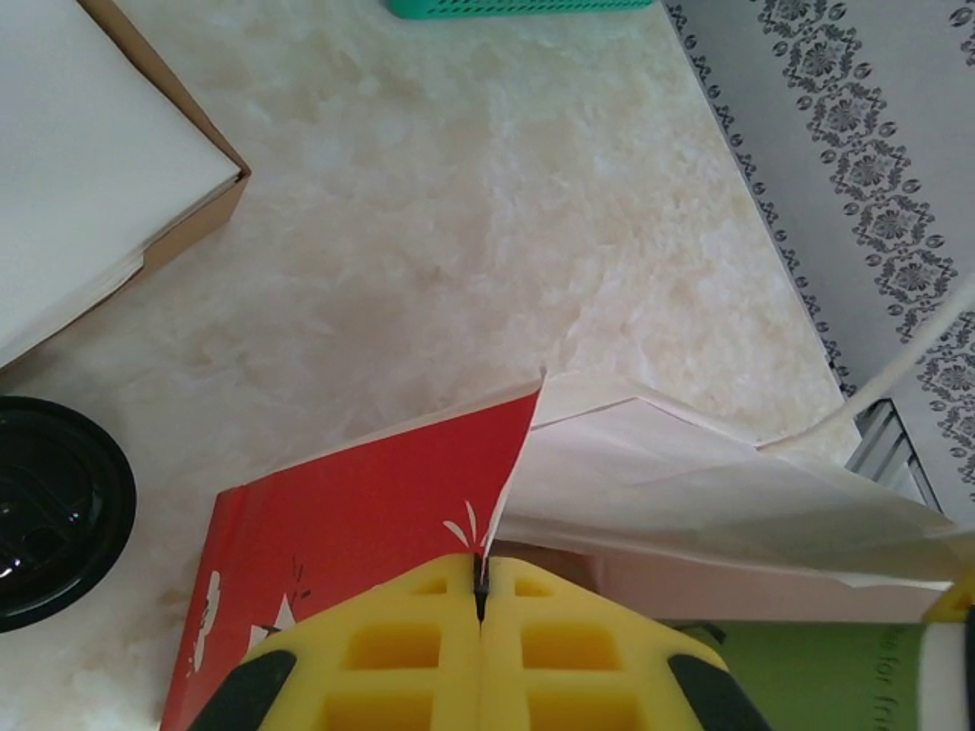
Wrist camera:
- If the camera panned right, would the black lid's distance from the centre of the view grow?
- yes
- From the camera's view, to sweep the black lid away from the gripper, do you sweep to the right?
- no
